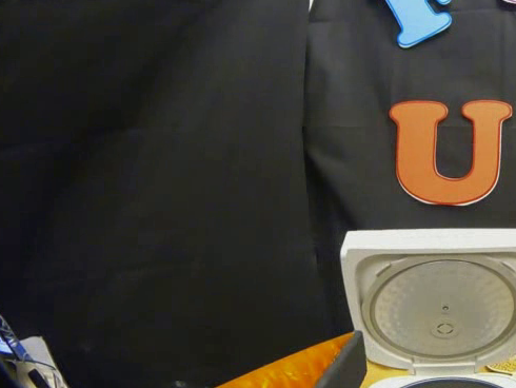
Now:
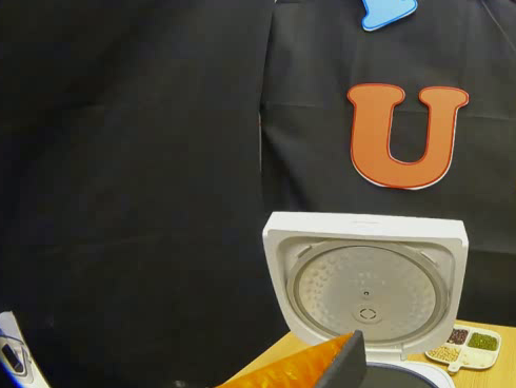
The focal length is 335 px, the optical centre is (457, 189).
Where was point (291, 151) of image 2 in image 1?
[335, 172]
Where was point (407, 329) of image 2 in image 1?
[482, 341]
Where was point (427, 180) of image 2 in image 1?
[475, 195]
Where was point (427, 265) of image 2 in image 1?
[508, 275]
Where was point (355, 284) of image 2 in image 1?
[434, 299]
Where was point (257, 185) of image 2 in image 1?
[304, 208]
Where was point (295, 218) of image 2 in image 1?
[372, 236]
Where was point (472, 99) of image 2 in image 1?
[515, 111]
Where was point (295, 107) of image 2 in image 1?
[337, 126]
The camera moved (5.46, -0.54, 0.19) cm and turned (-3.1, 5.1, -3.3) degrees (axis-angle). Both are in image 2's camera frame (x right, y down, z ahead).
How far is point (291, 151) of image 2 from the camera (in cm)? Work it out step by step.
Same point in image 1: (335, 172)
Lens distortion: too large to triangulate
Estimated depth: about 87.0 cm
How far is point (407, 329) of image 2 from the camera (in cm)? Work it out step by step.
Same point in image 1: (482, 341)
Lens distortion: too large to triangulate
Estimated depth: about 42.3 cm
